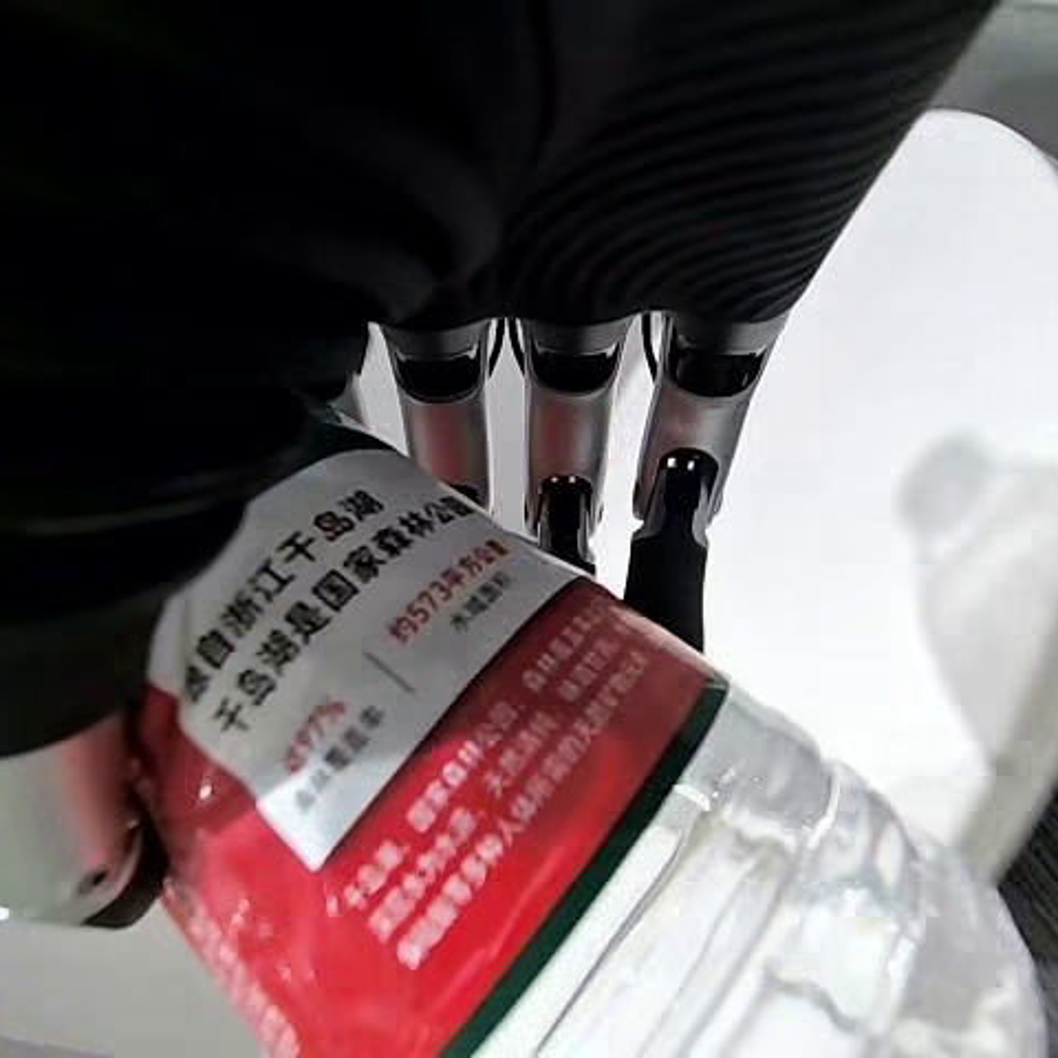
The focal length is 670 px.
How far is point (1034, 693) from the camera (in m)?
0.201
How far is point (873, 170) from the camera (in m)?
0.064
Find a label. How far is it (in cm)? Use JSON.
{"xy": [378, 924], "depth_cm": 6.7}
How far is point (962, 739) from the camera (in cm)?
20.8
